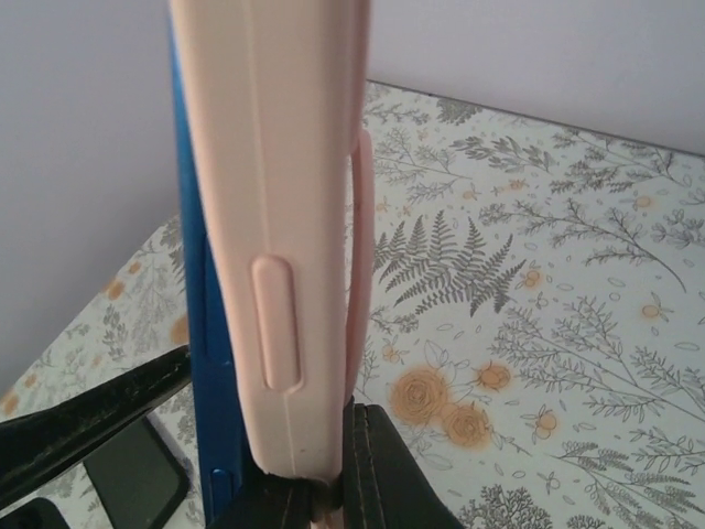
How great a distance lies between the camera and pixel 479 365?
0.345 metres

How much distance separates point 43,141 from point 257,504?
0.670 meters

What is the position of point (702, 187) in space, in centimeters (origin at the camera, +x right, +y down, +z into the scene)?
(24.3, -5.3, 34.2)

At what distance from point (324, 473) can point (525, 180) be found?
1.292 feet

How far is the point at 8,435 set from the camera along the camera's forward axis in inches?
3.37

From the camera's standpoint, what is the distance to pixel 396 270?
426 mm

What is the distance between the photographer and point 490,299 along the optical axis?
369mm

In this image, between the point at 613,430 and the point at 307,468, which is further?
the point at 613,430

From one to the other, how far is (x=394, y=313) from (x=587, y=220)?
164 mm

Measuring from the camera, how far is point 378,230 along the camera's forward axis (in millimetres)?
463

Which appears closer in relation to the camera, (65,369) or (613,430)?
(613,430)

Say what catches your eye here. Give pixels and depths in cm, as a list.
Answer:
- case [280, 165]: 4.0 cm

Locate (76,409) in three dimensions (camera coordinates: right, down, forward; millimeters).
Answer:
(-56, 29, 92)

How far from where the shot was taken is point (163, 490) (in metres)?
0.400

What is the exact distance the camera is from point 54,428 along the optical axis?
0.289 feet

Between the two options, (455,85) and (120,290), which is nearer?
(455,85)

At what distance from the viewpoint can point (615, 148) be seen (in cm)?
39.1

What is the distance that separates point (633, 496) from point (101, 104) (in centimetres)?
67.6
